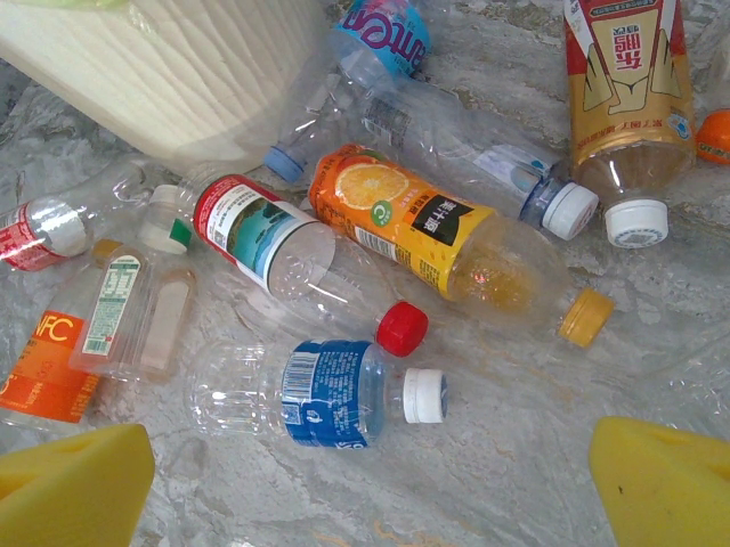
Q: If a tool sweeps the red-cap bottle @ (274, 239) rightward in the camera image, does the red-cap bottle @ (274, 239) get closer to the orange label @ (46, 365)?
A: no
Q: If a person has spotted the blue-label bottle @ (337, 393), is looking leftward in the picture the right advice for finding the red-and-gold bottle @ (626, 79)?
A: no
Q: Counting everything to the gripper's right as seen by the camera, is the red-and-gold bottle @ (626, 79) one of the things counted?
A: yes
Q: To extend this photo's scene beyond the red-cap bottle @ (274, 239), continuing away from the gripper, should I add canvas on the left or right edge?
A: left
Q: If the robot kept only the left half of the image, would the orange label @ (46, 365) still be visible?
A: yes
